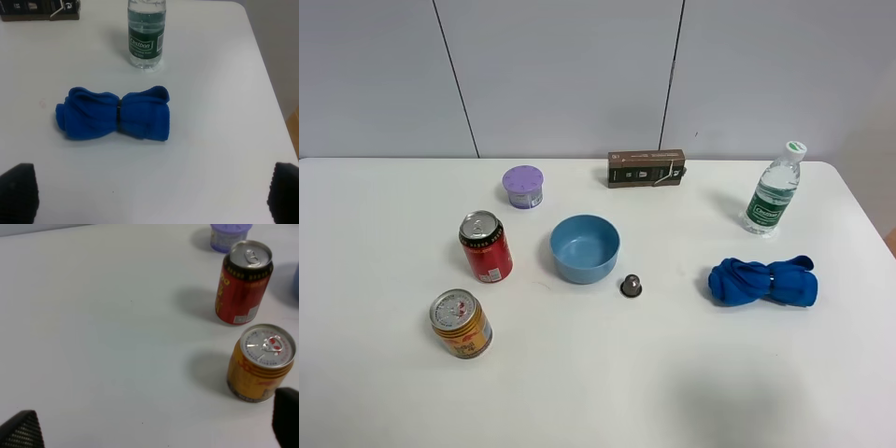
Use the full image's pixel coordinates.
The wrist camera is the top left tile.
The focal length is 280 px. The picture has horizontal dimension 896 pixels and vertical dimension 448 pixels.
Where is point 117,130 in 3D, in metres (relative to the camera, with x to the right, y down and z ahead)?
(-0.051, 0.027, 0.429)

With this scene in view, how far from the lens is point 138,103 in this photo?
1.310 ft

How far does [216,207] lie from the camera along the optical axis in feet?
1.236

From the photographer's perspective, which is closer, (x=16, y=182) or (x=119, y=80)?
(x=16, y=182)

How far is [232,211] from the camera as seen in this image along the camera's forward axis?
1.231 feet

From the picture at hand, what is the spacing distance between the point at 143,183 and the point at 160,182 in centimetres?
2.4

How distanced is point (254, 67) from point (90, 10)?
358mm

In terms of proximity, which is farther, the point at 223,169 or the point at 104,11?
the point at 104,11

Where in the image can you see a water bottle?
(146, 34)

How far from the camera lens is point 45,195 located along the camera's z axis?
37.2 centimetres

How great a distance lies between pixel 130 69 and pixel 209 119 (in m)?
0.168

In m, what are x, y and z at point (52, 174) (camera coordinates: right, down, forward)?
(-0.133, 0.085, 0.388)

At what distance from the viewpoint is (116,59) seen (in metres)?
0.531

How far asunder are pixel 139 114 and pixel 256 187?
0.190m

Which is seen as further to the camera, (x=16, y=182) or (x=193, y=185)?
(x=193, y=185)

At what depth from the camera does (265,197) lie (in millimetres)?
390

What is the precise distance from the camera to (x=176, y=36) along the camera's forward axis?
58.3 cm

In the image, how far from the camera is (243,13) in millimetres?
647

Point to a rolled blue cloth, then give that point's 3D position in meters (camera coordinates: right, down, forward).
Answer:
(115, 113), at (-0.049, 0.002, 0.397)
